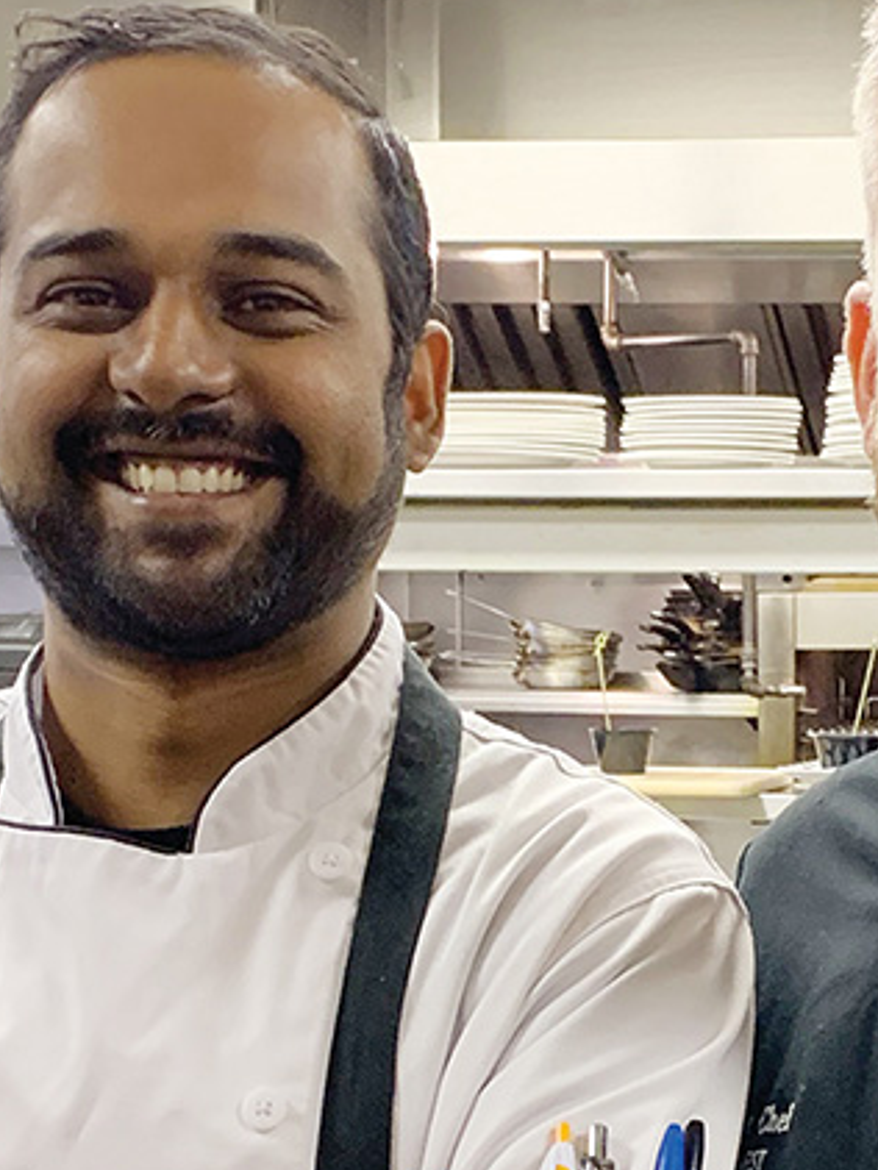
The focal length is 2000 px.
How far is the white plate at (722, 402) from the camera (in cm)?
348.4
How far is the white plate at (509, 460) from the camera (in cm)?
352.3
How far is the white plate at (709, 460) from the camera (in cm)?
349.0
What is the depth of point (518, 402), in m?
3.549
